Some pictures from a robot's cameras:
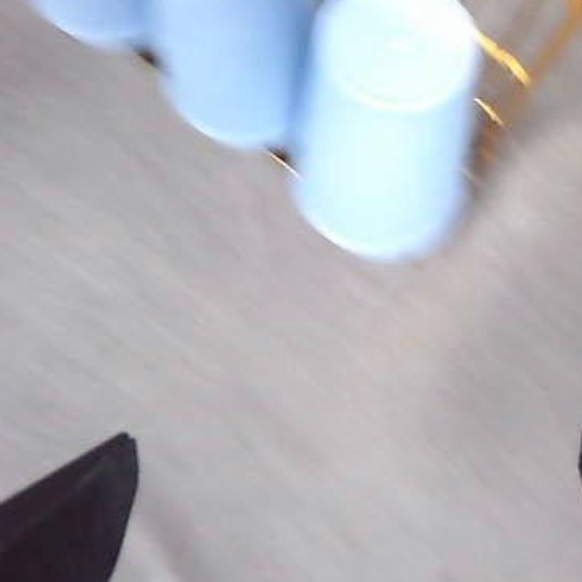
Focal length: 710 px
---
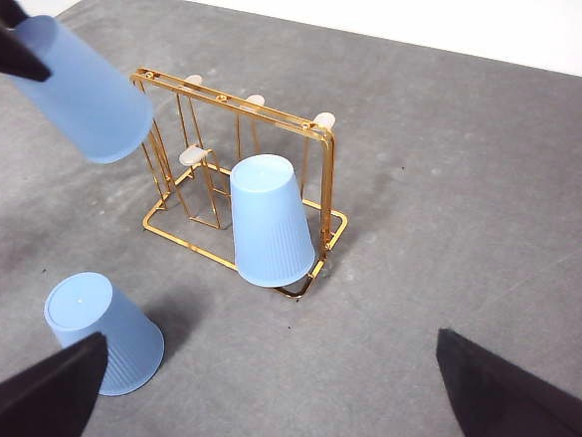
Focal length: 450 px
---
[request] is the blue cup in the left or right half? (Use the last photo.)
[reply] left
